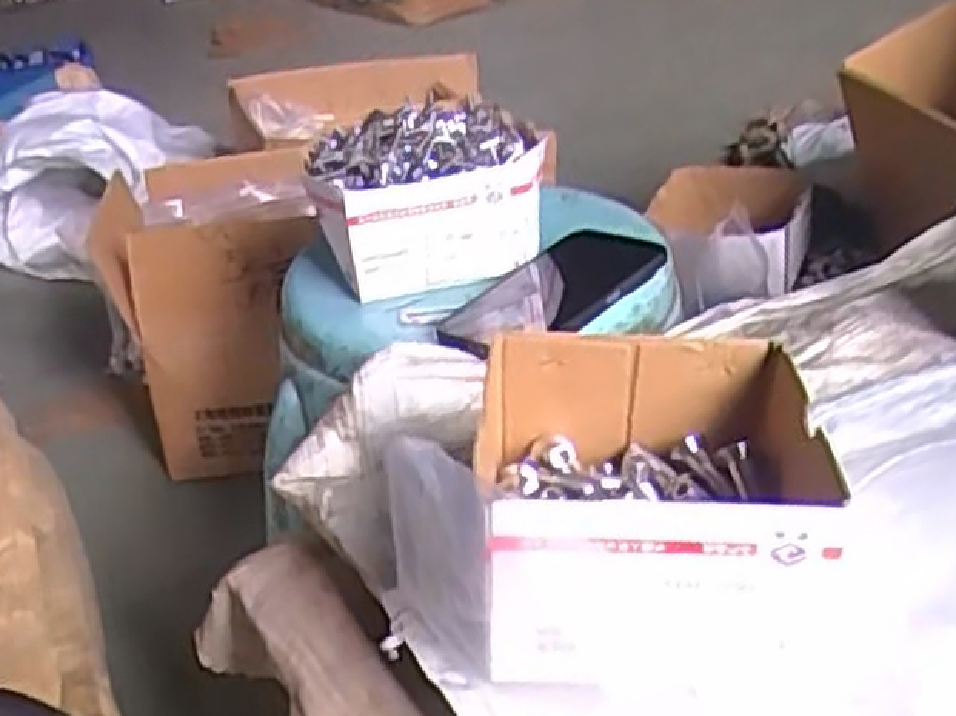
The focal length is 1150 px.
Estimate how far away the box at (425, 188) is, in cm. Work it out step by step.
Endpoints: (306, 190), (540, 190)
True size ≈ 16.3 cm
Apparent size = 540 - 306 = 234 px
Distance = focal length · true size / apparent size = 1150 · 16.3 / 234 = 80.1 cm
